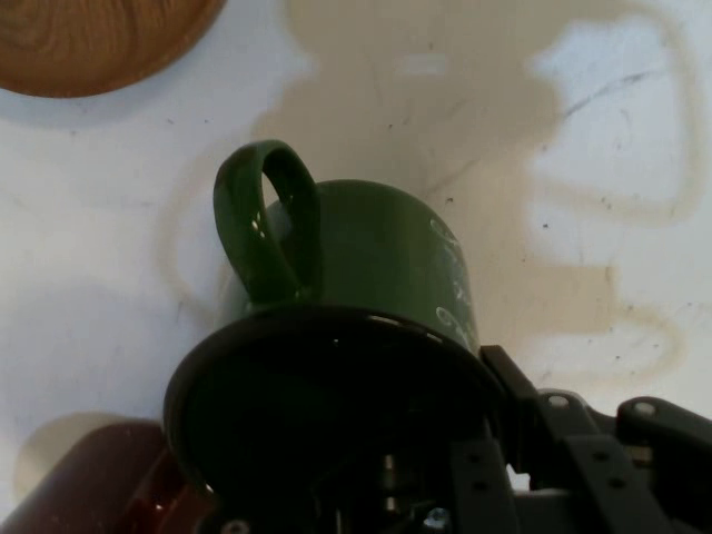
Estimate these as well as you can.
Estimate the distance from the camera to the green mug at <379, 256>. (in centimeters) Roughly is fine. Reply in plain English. It's about 16cm away.
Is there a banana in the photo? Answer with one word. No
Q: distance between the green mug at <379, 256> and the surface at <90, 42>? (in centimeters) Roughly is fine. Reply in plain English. About 15cm.
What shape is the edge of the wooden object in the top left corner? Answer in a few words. Rounded, like a circle
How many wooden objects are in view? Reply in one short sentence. There is one wooden object in view.
